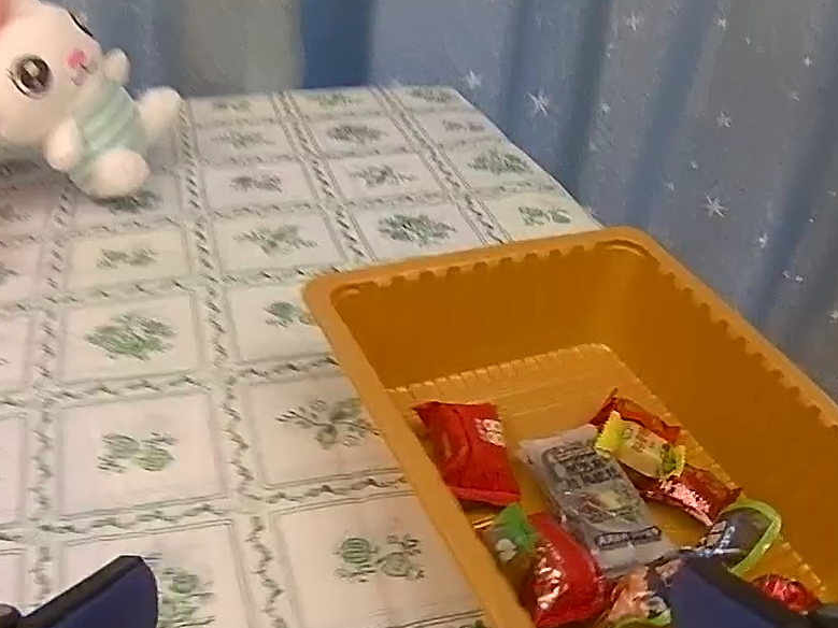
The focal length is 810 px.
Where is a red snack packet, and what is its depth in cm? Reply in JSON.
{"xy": [465, 433], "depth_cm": 36.9}
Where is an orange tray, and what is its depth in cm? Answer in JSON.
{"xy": [542, 327], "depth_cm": 45.0}
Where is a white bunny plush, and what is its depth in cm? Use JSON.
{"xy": [40, 80], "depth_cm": 47.1}
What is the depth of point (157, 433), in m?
0.381
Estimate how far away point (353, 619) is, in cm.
31.4
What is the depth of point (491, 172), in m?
0.631
